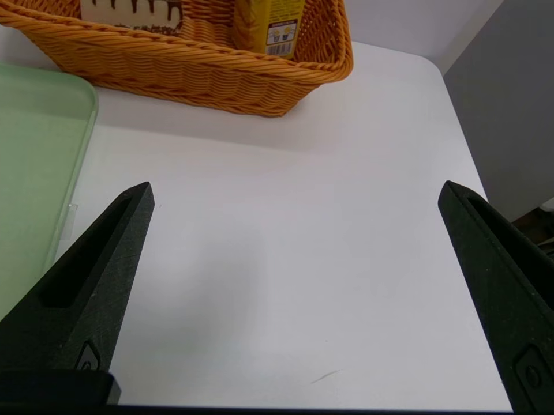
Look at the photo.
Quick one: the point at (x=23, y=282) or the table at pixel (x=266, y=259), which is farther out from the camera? table at pixel (x=266, y=259)
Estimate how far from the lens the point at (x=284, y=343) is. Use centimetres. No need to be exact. 27
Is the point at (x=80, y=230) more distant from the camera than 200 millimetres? yes
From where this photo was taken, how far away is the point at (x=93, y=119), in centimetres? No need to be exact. 32
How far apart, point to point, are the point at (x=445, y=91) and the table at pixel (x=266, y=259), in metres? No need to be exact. 0.36
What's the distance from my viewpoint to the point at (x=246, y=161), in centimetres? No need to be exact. 35
